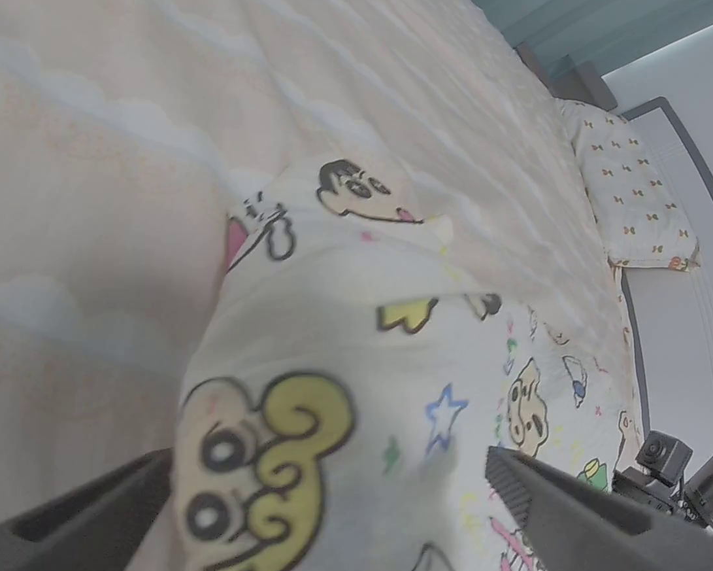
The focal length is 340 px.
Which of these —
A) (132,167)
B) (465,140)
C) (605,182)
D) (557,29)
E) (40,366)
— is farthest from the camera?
(557,29)

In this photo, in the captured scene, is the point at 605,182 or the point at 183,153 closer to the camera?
the point at 183,153

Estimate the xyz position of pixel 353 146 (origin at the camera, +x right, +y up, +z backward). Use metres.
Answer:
(-0.001, 0.080, -0.186)

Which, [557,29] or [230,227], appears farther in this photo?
[557,29]

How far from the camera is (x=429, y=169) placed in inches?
9.44

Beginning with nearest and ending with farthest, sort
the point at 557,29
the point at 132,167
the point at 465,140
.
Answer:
1. the point at 132,167
2. the point at 465,140
3. the point at 557,29

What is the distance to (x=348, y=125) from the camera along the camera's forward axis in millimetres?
189

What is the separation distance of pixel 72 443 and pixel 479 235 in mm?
276

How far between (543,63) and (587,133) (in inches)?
26.98

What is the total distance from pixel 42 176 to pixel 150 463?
0.306ft

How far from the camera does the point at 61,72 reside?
0.085 meters

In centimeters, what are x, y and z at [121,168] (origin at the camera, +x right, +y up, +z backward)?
(-8.0, 4.1, -9.7)

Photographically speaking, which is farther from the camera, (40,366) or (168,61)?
(168,61)

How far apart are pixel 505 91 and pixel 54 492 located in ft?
2.374

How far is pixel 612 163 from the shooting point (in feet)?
3.027

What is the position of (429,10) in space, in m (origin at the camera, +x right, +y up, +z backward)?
(0.115, 0.410, -0.418)

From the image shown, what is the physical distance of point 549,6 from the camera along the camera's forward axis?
105.3 centimetres

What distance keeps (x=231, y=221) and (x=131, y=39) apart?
9.7cm

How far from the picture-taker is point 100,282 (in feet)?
0.281

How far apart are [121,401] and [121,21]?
15.9 cm

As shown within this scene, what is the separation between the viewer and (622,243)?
0.828 meters

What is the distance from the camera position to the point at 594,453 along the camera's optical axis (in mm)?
176

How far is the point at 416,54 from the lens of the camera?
0.310m
